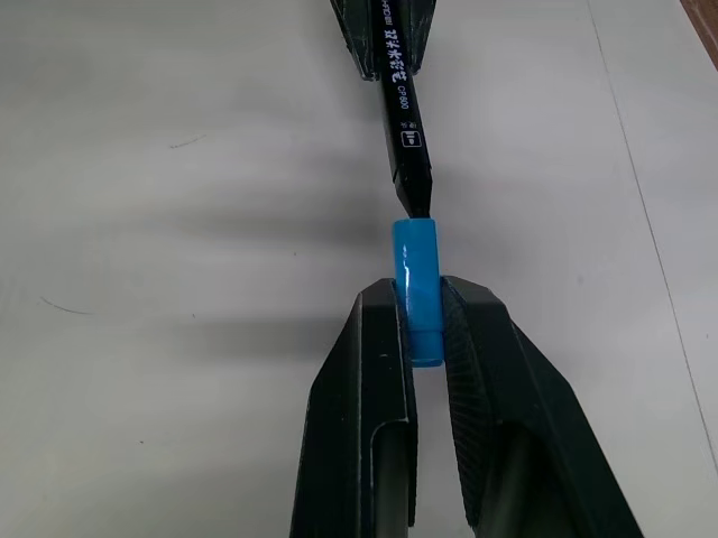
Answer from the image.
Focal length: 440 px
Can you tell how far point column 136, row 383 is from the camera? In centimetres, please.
13.7 centimetres
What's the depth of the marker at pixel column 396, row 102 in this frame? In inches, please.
5.4 inches
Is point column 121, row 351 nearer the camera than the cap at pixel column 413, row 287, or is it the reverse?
the cap at pixel column 413, row 287
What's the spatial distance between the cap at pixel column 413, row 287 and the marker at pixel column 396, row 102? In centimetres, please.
6.9 centimetres
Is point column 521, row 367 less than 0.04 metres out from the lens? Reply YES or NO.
NO
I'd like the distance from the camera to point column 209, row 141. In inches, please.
6.7 inches
